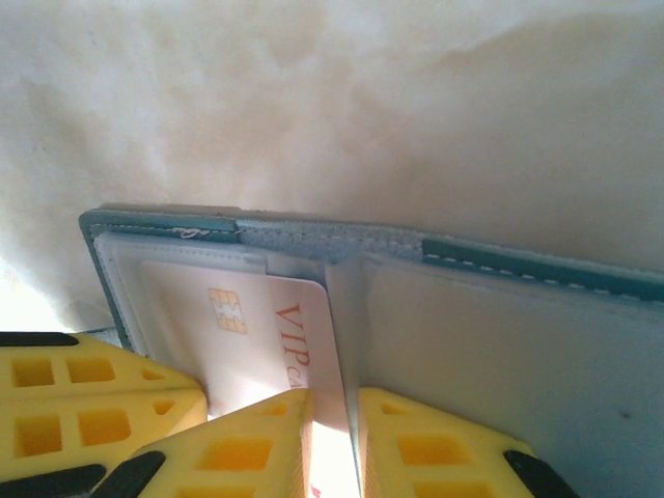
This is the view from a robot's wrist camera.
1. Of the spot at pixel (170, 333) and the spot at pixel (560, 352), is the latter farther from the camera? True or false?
false
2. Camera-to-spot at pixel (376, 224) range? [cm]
approximately 7.6 centimetres
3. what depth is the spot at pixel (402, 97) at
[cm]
approximately 6.4 centimetres
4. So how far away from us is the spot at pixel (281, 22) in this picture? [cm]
approximately 6.8 centimetres
